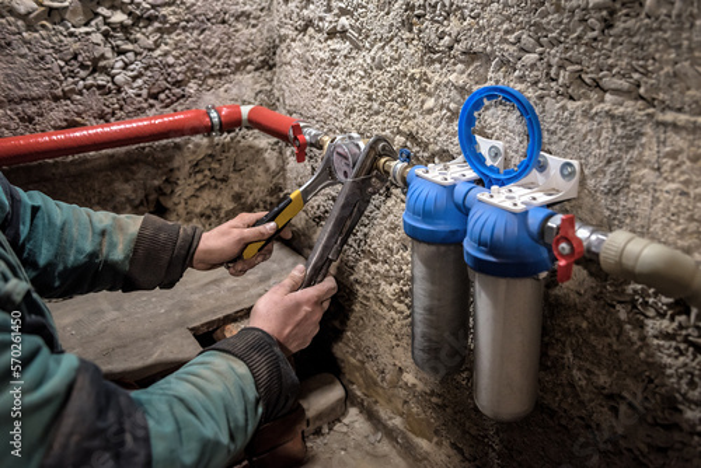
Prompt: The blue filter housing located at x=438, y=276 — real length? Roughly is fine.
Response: 11 inches.

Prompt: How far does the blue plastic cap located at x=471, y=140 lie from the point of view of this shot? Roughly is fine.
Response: 37 inches.

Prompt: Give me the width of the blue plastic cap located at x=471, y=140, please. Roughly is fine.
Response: 5 inches.

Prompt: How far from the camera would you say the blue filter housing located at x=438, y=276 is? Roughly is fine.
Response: 37 inches.

